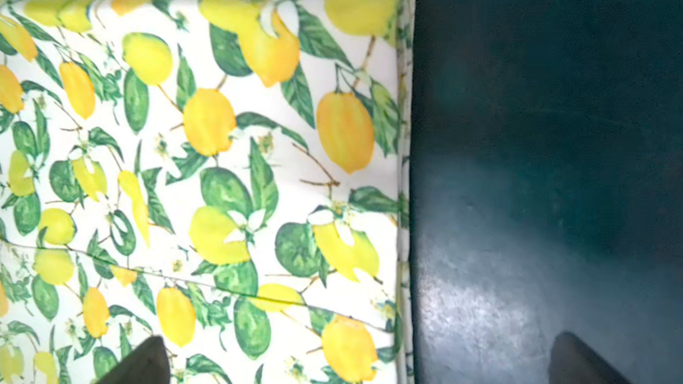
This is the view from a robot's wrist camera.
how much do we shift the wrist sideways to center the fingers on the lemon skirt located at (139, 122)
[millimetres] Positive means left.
+84
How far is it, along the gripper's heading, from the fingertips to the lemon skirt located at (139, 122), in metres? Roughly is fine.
0.08
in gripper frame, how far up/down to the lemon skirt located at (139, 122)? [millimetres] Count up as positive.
+22
